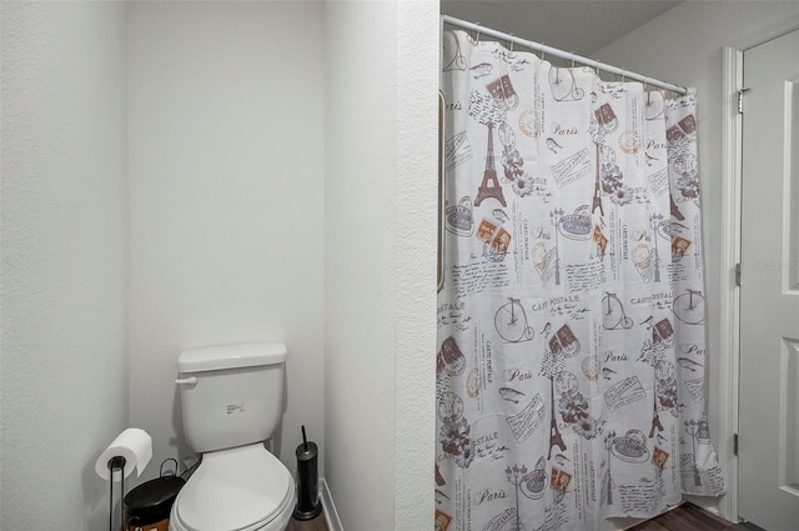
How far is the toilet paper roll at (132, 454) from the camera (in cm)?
109.5
